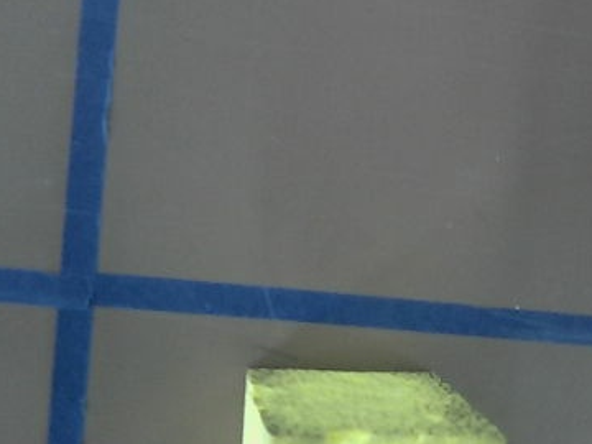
distance from camera to the spot at pixel (316, 390) (inches): 8.3
distance from camera to the spot at pixel (522, 111) (inches): 9.2
depth of the spot at pixel (68, 4) (inches): 8.6
range the spot at pixel (522, 111) to the spot at pixel (316, 390) (inches): 4.2
the spot at pixel (535, 209) / the spot at pixel (122, 270) distance (inches): 5.0
lens-to-spot at pixel (535, 209) distance (inches): 9.3
